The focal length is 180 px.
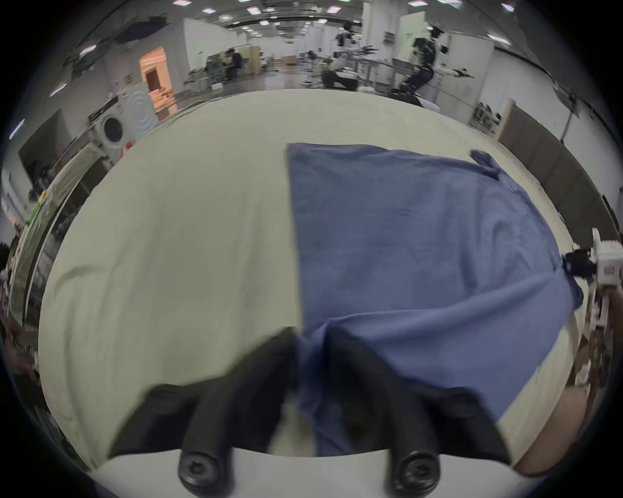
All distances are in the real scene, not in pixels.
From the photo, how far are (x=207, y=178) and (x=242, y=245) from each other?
13.1 cm

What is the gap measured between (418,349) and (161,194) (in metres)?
0.328

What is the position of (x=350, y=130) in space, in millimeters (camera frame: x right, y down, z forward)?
(74, -228, 299)

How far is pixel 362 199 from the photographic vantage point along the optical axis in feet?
0.610

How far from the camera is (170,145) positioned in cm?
29.1

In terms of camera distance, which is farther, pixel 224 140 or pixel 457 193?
pixel 224 140

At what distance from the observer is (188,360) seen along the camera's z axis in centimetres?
9.5

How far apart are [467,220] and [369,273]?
0.170m

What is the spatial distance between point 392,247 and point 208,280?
0.158 meters

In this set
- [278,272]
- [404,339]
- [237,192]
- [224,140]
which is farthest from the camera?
[224,140]

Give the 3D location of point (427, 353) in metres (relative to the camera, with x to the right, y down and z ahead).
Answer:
(0.078, 0.070, 0.096)

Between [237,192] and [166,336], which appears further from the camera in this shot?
[237,192]

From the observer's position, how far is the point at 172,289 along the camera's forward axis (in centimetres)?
12.3

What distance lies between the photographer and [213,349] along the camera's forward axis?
102 mm

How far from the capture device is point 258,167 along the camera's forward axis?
21.5 centimetres

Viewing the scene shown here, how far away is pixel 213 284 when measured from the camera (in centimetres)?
12.9

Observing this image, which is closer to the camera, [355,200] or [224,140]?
[355,200]

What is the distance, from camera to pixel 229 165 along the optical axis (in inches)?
8.71

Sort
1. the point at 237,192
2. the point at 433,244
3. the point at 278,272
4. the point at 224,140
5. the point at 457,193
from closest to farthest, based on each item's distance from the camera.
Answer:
1. the point at 278,272
2. the point at 433,244
3. the point at 237,192
4. the point at 457,193
5. the point at 224,140

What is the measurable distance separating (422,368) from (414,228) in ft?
0.425

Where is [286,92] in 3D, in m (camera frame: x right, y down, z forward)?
(-0.096, -0.594, 0.525)

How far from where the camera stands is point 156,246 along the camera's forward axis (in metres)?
0.146

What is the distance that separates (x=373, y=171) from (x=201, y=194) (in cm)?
21.6
